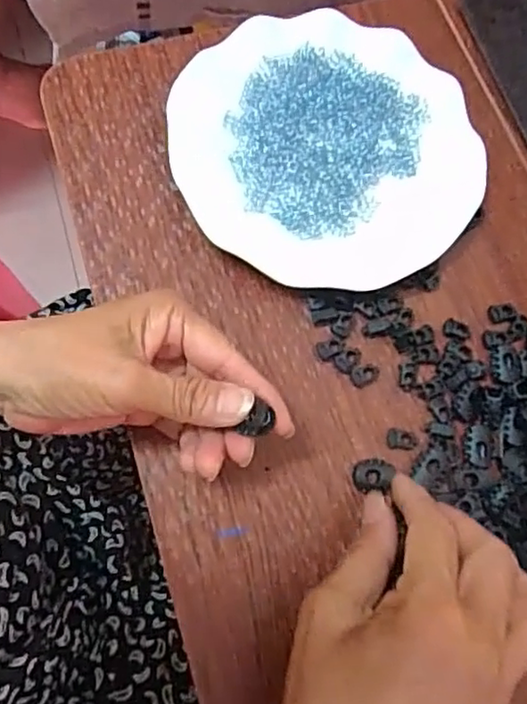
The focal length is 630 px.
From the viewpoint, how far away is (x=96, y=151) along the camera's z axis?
37.2 cm

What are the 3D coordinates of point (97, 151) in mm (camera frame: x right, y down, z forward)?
(-102, -124, 373)

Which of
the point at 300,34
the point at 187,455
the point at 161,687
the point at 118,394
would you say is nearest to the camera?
the point at 118,394

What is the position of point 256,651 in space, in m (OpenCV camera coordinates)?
(-0.003, 0.144, 0.331)

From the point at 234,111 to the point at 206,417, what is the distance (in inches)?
7.72

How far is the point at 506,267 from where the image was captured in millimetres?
382

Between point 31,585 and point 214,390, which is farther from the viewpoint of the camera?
point 31,585

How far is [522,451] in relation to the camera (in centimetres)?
34.8

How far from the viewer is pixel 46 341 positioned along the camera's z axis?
27.4 centimetres

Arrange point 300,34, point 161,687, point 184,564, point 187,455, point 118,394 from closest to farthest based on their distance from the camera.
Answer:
point 118,394 < point 187,455 < point 184,564 < point 300,34 < point 161,687

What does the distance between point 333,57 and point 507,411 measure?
0.238 metres

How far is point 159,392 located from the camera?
277 millimetres

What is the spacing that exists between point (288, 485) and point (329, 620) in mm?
85

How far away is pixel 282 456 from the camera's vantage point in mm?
346

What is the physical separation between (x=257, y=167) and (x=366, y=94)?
0.086 meters

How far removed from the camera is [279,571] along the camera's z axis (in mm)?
337

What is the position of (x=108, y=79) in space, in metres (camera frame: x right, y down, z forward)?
(-0.099, -0.174, 0.381)

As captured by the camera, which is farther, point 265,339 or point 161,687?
point 161,687

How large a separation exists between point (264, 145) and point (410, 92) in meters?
0.101

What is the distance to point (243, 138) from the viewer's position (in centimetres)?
37.1

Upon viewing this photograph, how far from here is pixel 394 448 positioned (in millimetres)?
350

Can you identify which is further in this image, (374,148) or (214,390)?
(374,148)

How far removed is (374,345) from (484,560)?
12.7 centimetres
